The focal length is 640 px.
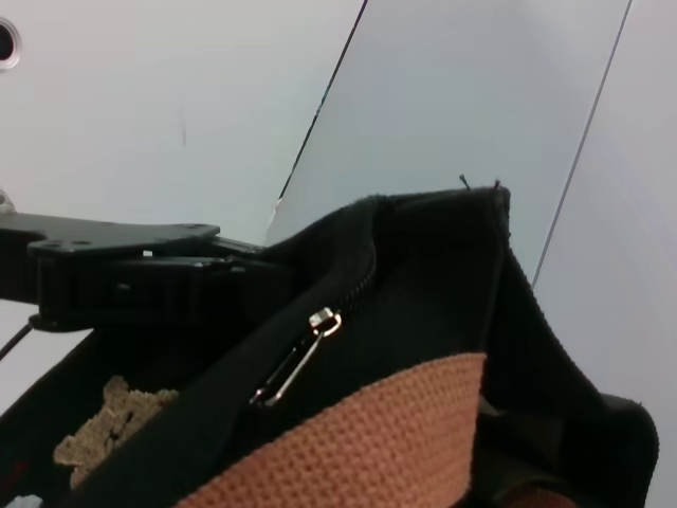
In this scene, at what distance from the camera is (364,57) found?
2.480 feet

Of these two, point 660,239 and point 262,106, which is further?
point 262,106

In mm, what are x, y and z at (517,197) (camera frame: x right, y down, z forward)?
(168, -57, 626)

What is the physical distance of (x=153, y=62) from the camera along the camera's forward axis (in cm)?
70.0

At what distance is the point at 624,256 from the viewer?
0.560 m

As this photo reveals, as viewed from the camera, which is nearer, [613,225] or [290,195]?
[613,225]

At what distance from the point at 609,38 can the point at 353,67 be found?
0.281 meters

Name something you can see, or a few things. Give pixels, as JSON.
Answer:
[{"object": "zipper", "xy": [349, 301]}]

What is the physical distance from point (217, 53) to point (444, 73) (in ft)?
0.836

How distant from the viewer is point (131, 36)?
2.248 ft

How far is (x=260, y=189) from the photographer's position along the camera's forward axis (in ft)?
2.591

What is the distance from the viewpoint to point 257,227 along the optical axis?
80.1 cm

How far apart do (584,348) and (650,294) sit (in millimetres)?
69

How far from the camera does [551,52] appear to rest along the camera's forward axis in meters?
0.651

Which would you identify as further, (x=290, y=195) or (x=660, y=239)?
(x=290, y=195)

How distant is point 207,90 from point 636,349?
1.693 feet

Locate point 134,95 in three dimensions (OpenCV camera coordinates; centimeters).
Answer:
(-22.8, -17.3, 70.0)

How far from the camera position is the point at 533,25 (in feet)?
2.190
